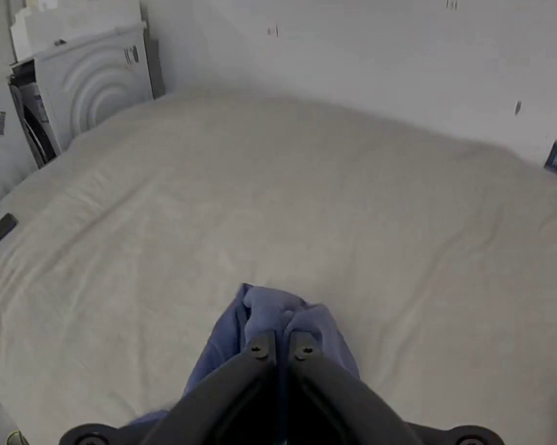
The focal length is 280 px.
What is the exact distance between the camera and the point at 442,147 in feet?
2.416

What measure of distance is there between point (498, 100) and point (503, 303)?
811 millimetres

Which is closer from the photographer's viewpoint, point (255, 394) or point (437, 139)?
point (255, 394)

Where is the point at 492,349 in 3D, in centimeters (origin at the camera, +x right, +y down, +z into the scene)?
(31.3, 19.0, 29.5)

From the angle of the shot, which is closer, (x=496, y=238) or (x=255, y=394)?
(x=255, y=394)

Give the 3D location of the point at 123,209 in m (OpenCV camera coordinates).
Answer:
(-0.312, -0.024, 0.496)

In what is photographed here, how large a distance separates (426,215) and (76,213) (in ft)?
2.393

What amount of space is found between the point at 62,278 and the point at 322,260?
445 millimetres

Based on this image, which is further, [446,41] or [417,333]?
[446,41]

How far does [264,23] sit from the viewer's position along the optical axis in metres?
0.893

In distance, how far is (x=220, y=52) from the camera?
103.5 cm

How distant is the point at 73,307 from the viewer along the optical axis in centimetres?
33.9

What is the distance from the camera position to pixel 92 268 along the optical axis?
393mm

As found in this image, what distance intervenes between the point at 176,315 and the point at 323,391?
33.0 cm

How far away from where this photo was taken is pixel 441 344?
0.312 m

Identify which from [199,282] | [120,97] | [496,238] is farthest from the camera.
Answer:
[120,97]

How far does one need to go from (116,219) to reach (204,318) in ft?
0.947

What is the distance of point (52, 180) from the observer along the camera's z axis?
0.582m

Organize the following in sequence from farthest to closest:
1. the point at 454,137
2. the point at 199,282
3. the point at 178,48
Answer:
the point at 178,48 > the point at 454,137 > the point at 199,282

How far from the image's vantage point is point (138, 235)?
45.0 cm

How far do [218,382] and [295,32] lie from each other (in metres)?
1.115

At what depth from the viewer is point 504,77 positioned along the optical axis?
659 mm

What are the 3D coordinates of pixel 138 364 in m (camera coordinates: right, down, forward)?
(-0.178, 0.182, 0.292)
